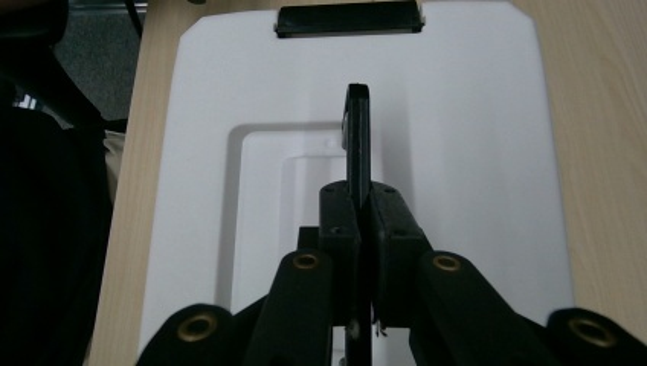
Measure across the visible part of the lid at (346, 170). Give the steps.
True size ≈ 16.7 cm
Opposite edges: (159, 185), (554, 154)
Size in pixels = sqrt((554 - 159)^2 + (185 - 154)^2) = 396 px
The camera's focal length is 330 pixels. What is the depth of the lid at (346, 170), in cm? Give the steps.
Depth = focal length * true size / size in pixels = 330 * 16.7 / 396 = 13.9 cm
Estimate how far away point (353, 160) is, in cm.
9.6
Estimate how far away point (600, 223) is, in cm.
28.8
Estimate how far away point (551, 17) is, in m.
0.35
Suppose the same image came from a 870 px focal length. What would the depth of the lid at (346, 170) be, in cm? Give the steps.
Depth = focal length * true size / size in pixels = 870 * 16.7 / 396 = 36.7 cm
